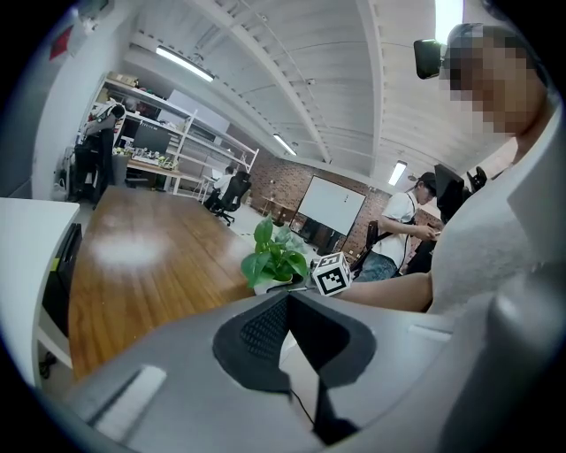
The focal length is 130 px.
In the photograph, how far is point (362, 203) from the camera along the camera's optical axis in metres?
2.432

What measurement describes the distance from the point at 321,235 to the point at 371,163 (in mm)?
2475

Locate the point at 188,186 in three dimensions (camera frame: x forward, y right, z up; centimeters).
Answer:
(341.5, -293.1, 120.9)

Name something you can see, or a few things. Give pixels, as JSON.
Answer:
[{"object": "plant", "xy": [271, 262]}]

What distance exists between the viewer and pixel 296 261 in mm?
305

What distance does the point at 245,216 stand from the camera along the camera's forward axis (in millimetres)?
3803

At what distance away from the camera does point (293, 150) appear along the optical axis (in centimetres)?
379.2

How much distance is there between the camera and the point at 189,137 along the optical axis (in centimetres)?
204.9

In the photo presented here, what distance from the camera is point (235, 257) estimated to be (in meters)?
0.463

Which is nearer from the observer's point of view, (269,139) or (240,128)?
(240,128)

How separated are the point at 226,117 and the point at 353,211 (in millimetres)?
3981

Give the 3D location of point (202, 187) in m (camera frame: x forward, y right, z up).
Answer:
(2.757, -1.942, 0.916)

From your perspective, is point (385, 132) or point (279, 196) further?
point (279, 196)

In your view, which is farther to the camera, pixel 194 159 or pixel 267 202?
pixel 267 202

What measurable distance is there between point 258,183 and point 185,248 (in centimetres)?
504.9

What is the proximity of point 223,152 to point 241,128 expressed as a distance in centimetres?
118.5

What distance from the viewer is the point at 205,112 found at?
289.8cm

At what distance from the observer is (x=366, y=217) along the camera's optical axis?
11.793 feet
